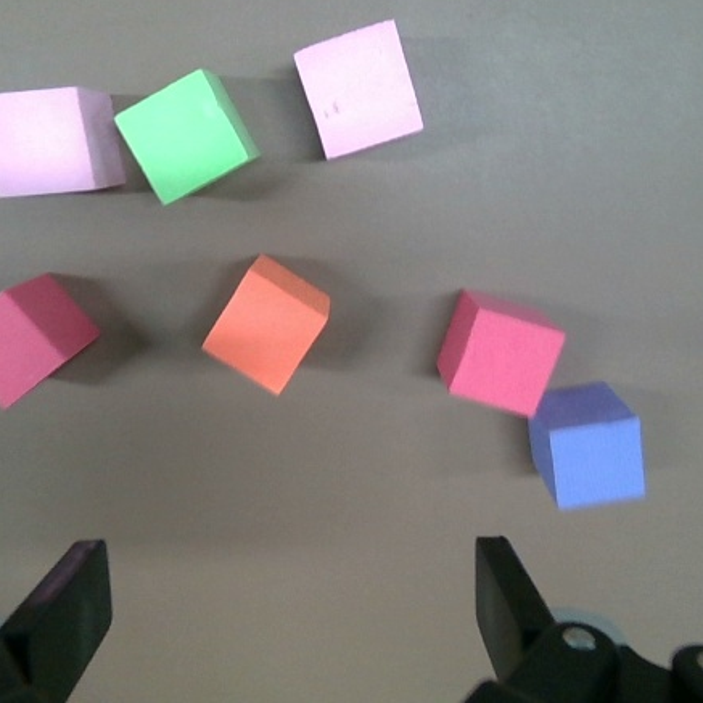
the green block at (187, 135) left/right of gripper ... left
the pink block at (354, 74) depth along approach from fingertips (millimetres) ... 214
claw tip to the orange block at (272, 320) distance (millimetres) ... 241
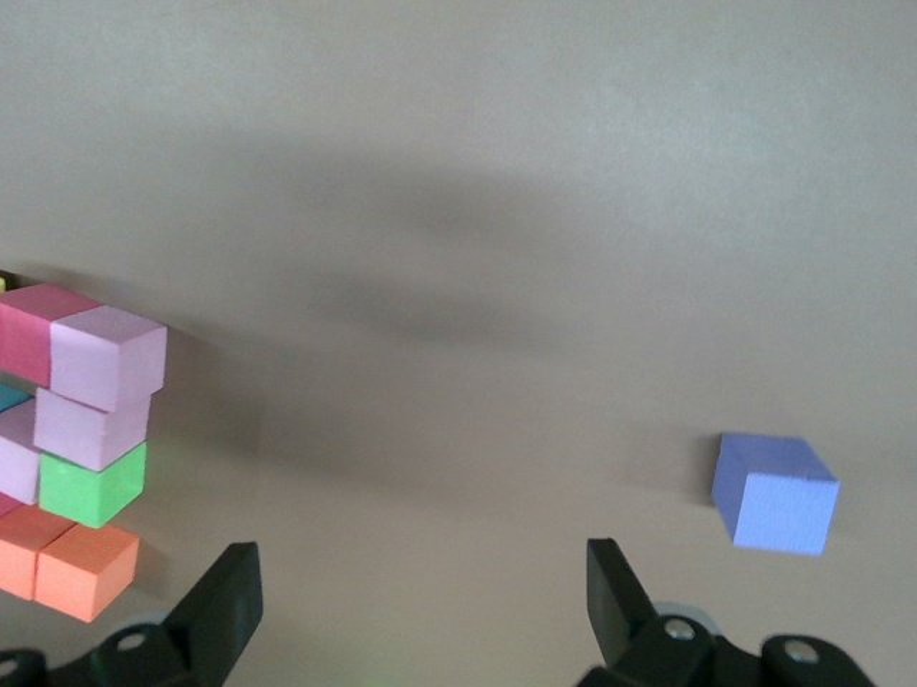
the pink block at (106, 349) left/right of gripper ... left
the pink block at (106, 349) depth along approach from fingertips (millimetres) ... 275
claw tip to the pink cube at (78, 432) distance (millimetres) ... 433
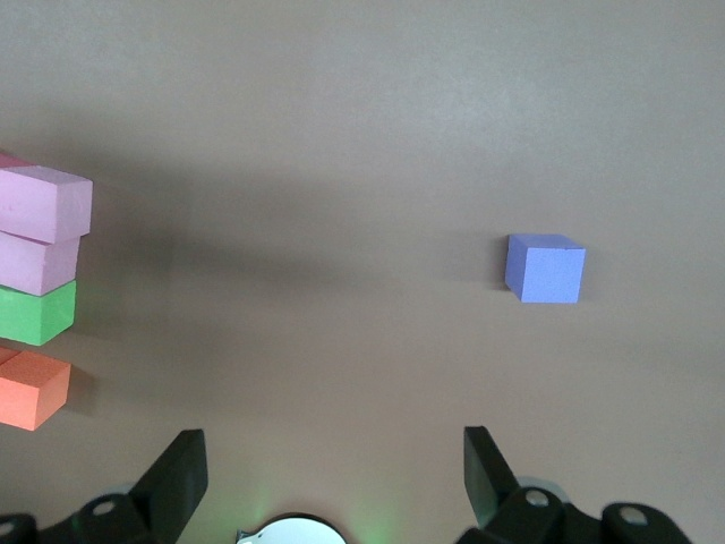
the pink block at (43, 201) left/right of gripper ... left
the pink block at (43, 201) depth along approach from fingertips (millimetres) ... 289
